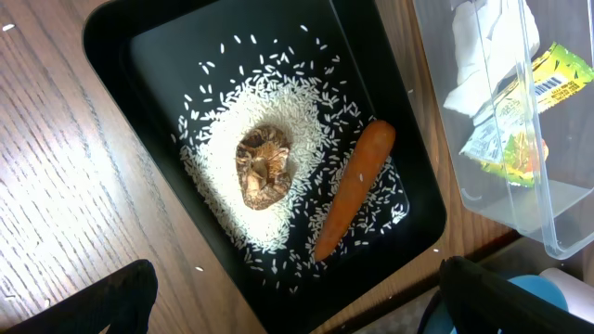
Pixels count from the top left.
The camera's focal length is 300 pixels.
Prompt: Tell me which way, left or right, the TCP should go for the carrot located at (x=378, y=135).
Response: right

Prompt: To get the tool pointing straight at the black tray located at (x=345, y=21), which way do I go and by how much? Roughly is fine.
Response: 4 cm to the right, 7 cm up

Prompt: How far forward until the jaws are level with the carrot? Roughly is fine.
Response: 17 cm

